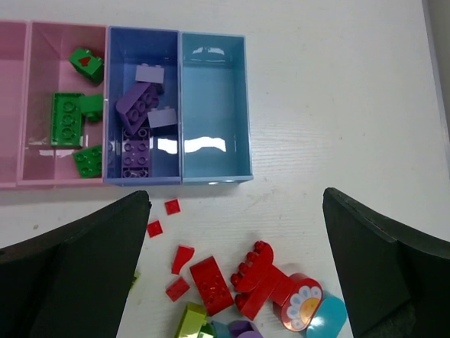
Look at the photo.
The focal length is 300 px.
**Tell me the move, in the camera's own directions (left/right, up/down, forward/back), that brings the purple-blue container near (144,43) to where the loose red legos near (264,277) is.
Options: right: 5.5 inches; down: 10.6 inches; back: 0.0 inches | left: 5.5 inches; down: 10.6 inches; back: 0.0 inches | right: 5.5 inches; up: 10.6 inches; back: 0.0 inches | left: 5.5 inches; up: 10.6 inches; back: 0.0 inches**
right: 5.5 inches; down: 10.6 inches; back: 0.0 inches

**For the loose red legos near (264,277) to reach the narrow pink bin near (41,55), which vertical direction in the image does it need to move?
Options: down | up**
up

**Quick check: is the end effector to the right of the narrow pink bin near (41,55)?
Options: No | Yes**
Yes

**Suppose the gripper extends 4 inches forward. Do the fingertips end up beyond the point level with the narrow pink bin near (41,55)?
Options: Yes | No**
No

